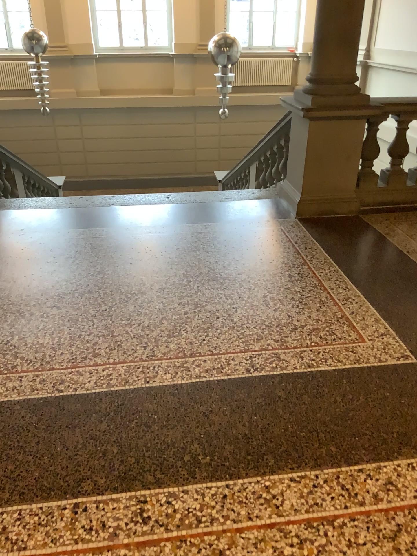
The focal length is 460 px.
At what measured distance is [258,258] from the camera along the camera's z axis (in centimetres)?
329

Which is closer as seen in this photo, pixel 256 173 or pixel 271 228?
pixel 271 228

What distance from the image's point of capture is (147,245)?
3.49 m

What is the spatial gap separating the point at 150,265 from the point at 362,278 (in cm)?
143

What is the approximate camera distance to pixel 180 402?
2021 mm

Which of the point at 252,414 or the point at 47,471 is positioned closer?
the point at 47,471

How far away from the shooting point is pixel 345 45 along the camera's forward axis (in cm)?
356

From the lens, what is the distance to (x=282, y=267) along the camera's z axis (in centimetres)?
317

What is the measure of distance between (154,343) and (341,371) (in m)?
0.94

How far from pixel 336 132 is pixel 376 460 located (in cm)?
277

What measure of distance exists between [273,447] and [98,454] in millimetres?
678

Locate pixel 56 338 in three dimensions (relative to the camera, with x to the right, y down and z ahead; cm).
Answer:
(-80, 35, 243)

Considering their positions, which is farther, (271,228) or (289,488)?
(271,228)

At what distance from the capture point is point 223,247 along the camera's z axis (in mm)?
3453

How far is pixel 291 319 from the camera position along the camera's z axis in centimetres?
260

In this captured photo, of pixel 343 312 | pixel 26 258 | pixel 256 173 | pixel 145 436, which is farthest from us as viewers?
pixel 256 173

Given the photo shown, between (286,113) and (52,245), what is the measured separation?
2.29 metres

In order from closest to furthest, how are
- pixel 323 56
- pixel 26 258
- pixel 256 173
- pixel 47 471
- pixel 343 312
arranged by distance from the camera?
pixel 47 471 < pixel 343 312 < pixel 26 258 < pixel 323 56 < pixel 256 173

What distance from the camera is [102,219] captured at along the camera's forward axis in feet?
13.1

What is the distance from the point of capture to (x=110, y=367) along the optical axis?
7.31 feet

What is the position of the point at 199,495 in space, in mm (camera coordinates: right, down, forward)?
(-27, 779, 1610)

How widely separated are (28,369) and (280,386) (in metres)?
1.20

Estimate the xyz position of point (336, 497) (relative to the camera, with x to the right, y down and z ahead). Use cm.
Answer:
(45, 79, 161)
